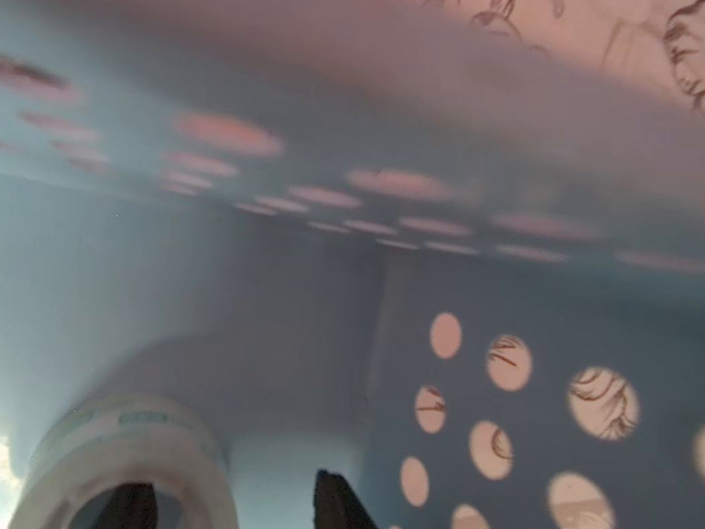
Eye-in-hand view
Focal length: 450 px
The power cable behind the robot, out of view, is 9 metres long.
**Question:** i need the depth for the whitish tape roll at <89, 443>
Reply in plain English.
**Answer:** Estimated at 7.6 centimeters.

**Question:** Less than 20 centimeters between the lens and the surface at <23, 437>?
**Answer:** yes

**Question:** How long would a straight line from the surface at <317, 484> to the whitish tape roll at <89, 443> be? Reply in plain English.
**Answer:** 4.6 centimeters or so.

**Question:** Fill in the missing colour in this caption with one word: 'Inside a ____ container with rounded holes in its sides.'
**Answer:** Blue

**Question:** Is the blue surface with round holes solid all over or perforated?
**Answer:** It is perforated with round and oval holes.

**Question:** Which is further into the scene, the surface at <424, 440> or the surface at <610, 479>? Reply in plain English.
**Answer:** the surface at <424, 440>

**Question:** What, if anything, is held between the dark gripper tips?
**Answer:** Nothing

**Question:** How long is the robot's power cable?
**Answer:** The power cable is 9 metres long.

